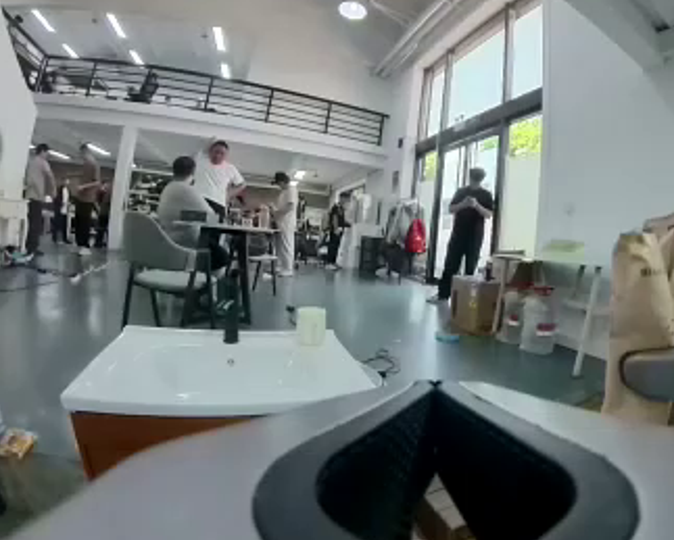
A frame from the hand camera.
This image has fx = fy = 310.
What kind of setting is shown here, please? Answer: A large indoor workspace with a mezzanine
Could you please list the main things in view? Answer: In view are a white sink basin with a dark faucet and a pale cup, several people, a table and chairs, a cardboard box, clear plastic jugs, a brown paper bag, and large windows.
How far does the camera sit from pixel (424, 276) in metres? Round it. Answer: Pixel (424, 276) sits about 5.6 meters away.
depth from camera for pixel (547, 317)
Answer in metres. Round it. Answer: The camera is 2.1 meters from pixel (547, 317).
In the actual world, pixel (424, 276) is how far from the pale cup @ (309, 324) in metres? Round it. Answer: It comes to 4.9 meters.
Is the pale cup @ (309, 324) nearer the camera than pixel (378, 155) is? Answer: Yes
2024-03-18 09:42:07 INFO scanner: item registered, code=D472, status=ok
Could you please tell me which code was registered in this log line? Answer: The registered code is D472.
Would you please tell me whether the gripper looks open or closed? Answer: The gripper looks closed, as its two dark fingers meet at the tip.
